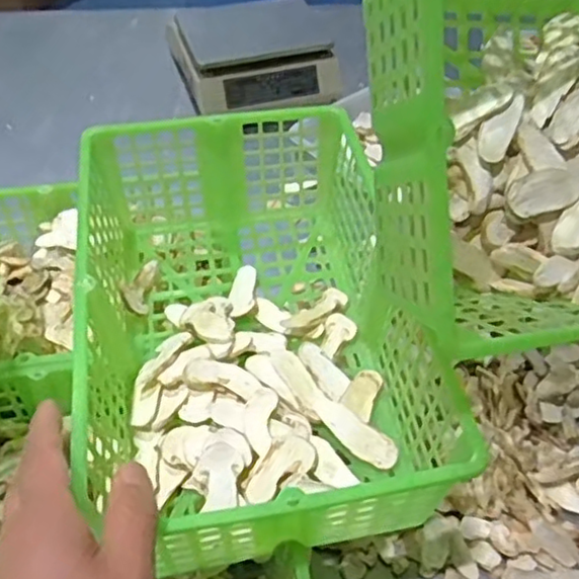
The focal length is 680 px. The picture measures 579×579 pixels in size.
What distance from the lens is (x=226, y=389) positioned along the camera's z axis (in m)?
0.472

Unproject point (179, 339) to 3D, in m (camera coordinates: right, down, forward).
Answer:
(-0.082, 0.037, 0.507)

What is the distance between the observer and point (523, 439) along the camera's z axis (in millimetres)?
577

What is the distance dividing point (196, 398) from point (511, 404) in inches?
11.24

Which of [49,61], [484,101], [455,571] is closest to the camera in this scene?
[484,101]

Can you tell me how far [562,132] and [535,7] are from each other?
0.090m

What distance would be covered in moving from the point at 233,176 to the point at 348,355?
18.8 cm

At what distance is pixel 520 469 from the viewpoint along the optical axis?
0.541 m

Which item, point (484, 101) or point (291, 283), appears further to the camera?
point (291, 283)

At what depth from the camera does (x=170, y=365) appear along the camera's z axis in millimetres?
484

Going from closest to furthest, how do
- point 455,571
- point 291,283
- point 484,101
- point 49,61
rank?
1. point 484,101
2. point 455,571
3. point 291,283
4. point 49,61

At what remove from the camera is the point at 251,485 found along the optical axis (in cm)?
42.3

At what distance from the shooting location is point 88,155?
0.527 meters

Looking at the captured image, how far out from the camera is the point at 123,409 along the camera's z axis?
461mm

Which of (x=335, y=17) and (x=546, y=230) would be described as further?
(x=335, y=17)

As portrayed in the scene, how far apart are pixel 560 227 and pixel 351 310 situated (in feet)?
0.626

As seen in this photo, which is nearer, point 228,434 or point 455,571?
point 228,434

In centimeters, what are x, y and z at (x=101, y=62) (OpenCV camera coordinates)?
(-27.4, -33.3, 100.7)

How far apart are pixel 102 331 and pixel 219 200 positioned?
0.187m

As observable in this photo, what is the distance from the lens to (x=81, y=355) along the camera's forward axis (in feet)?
1.313

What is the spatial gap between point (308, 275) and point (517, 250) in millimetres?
211

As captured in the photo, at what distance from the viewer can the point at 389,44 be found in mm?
354

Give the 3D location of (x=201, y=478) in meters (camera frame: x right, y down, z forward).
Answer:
(-0.054, 0.118, 0.424)
